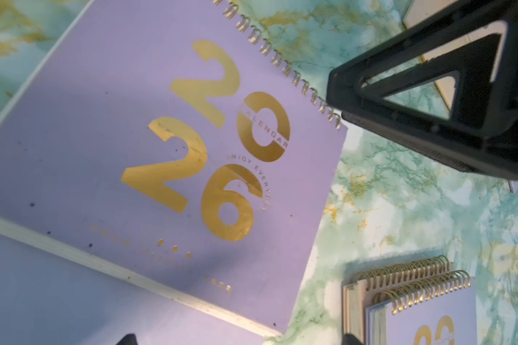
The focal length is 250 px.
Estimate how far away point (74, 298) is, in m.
0.104
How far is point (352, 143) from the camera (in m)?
0.197
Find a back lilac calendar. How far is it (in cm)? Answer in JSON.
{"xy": [154, 163], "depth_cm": 11.0}
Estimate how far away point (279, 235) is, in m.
0.142
